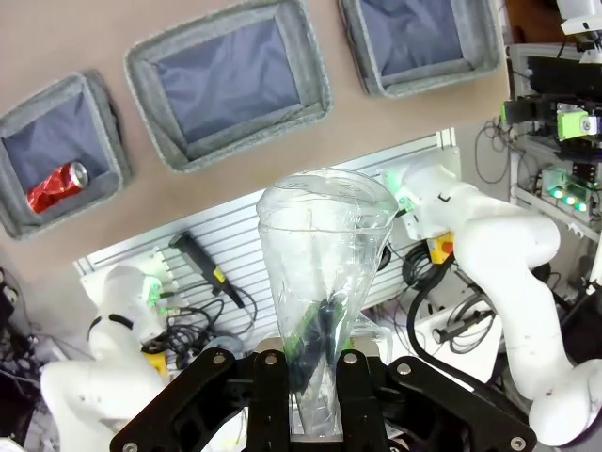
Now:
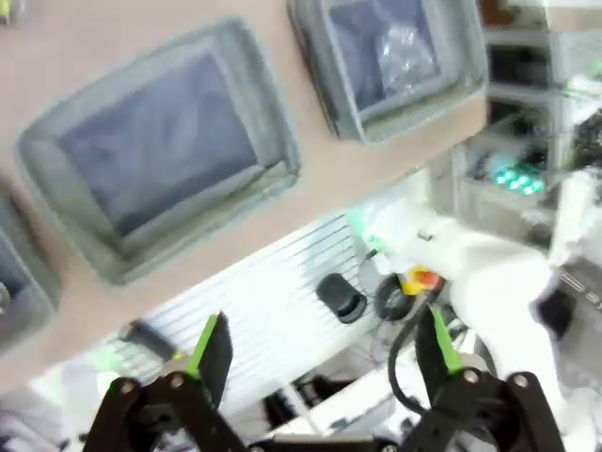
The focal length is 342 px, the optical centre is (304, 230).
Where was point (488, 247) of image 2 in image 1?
[493, 208]
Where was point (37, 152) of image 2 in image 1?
[137, 70]
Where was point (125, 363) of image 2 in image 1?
[169, 272]
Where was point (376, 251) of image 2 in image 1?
[406, 211]
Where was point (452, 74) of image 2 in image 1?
[473, 59]
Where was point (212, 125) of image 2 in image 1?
[268, 71]
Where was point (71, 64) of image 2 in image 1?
[170, 16]
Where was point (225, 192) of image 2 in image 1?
[272, 122]
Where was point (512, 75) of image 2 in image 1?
[569, 88]
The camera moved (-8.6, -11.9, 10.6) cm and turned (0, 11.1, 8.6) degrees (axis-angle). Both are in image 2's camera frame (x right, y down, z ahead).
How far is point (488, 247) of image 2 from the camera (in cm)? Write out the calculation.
Same point in image 1: (493, 208)
Lens distortion: too large to triangulate
Depth by eye ≈ 55.2 cm
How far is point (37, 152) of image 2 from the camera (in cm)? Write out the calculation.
Same point in image 1: (137, 70)
Lens distortion: too large to triangulate
Depth by eye ≈ 29.0 cm
